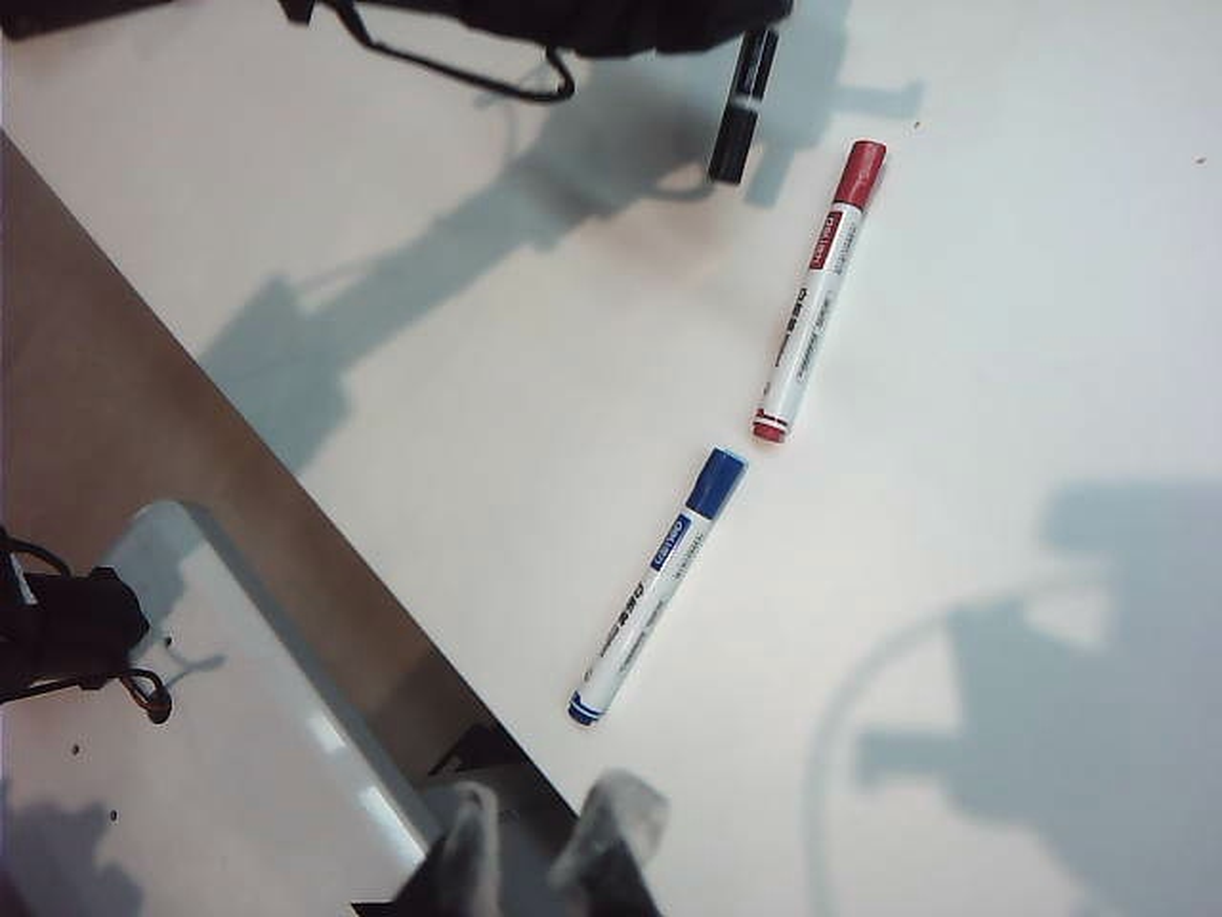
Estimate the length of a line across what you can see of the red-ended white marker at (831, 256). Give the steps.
Real span ~ 14.4 cm
Edges: (767, 440), (871, 142)
Span in the image = sqrt((871 - 767)**2 + (440 - 142)**2) = 316 px
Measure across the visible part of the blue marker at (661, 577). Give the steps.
Real span ~ 14.3 cm
Edges: (580, 720), (731, 455)
Span in the image = sqrt((731 - 580)**2 + (720 - 455)**2) = 305 px
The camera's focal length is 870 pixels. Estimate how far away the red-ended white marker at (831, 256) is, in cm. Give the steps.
Depth = focal length * real span / span in the image = 870 * 14.4 / 316 = 39.6 cm
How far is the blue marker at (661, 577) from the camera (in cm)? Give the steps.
Depth = focal length * real span / span in the image = 870 * 14.3 / 305 = 40.8 cm
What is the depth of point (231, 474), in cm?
153.8
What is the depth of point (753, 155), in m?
0.43
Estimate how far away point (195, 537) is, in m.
0.53
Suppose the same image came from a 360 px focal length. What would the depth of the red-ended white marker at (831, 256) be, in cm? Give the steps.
Depth = focal length * real span / span in the image = 360 * 14.4 / 316 = 16.4 cm
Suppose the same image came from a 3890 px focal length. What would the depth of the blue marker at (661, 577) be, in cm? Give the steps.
Depth = focal length * real span / span in the image = 3890 * 14.3 / 305 = 182.4 cm
